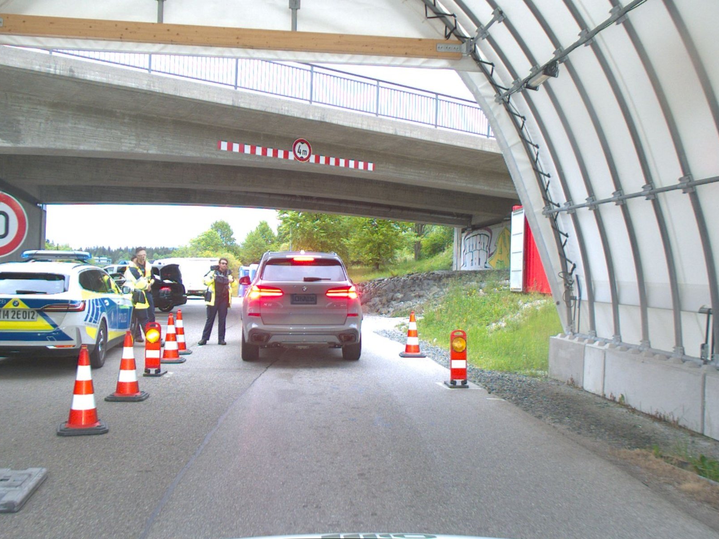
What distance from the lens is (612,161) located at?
8884 mm

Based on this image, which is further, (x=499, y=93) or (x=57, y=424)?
(x=499, y=93)

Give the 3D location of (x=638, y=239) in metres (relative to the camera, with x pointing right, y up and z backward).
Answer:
(3.38, 0.35, -8.90)

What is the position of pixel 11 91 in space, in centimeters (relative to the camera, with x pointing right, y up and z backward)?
(-907, 443, -1864)

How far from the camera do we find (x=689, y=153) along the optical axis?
24.3ft

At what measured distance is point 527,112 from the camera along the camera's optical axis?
1054 cm

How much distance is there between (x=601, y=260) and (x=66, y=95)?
15056 mm

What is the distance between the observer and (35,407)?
25.3 ft

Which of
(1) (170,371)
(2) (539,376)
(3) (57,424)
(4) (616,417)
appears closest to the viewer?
(3) (57,424)

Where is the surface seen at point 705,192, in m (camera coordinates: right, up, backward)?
(3.50, 0.74, -7.44)

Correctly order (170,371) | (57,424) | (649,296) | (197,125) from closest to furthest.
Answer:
(57,424)
(649,296)
(170,371)
(197,125)

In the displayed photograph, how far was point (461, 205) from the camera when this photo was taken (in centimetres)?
3505

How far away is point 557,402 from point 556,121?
3661 mm

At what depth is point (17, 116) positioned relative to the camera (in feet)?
62.3

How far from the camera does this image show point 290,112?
21.3m

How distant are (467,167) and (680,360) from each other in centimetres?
2077

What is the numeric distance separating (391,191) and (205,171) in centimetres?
893

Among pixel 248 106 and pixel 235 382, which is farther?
pixel 248 106

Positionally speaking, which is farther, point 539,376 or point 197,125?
point 197,125

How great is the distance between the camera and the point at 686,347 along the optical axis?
8582mm

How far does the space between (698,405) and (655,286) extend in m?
1.75

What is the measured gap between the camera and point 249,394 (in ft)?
28.8

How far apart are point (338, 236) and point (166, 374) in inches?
1664
